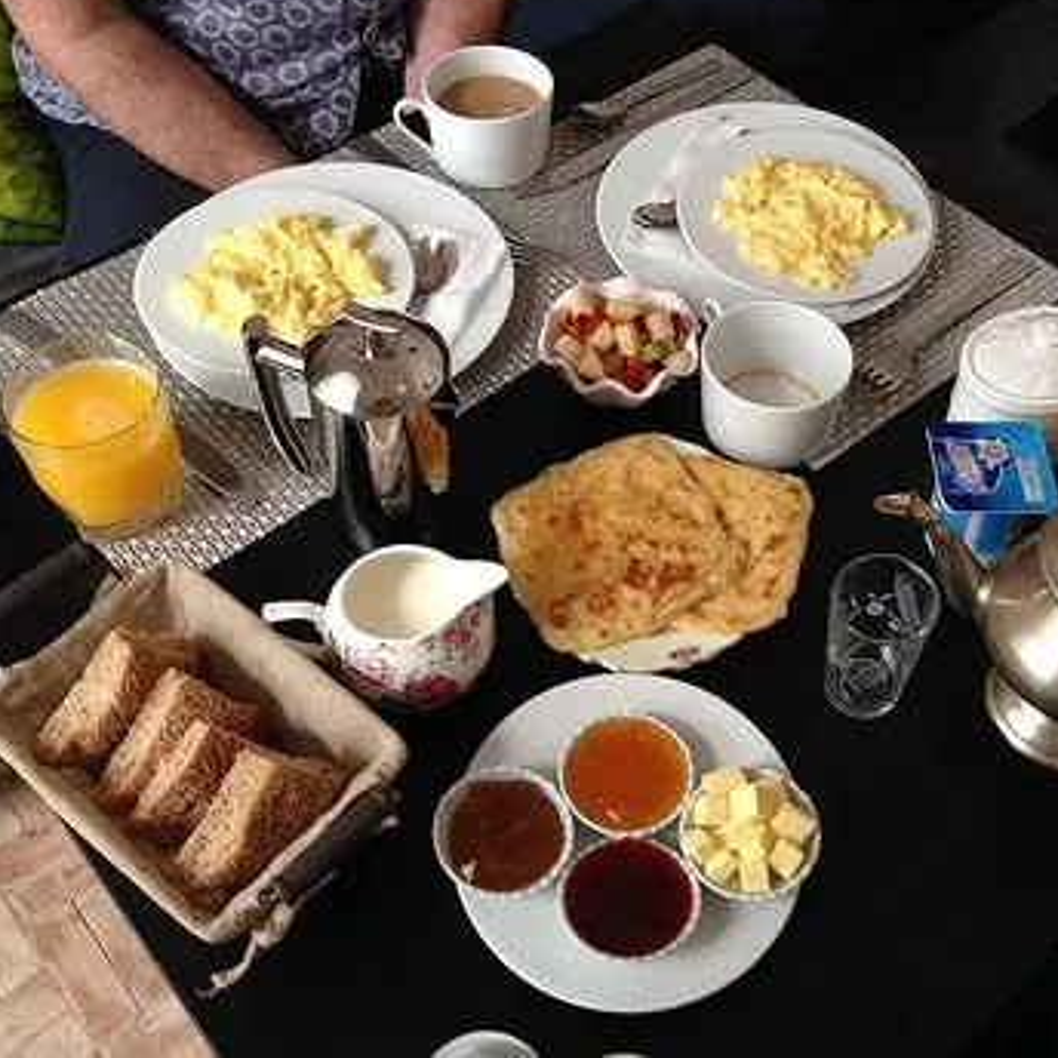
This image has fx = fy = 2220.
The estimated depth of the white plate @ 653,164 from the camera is 1.65 metres.
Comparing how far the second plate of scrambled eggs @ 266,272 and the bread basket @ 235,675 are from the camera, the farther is the second plate of scrambled eggs.
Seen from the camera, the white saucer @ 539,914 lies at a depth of 1.26 metres.
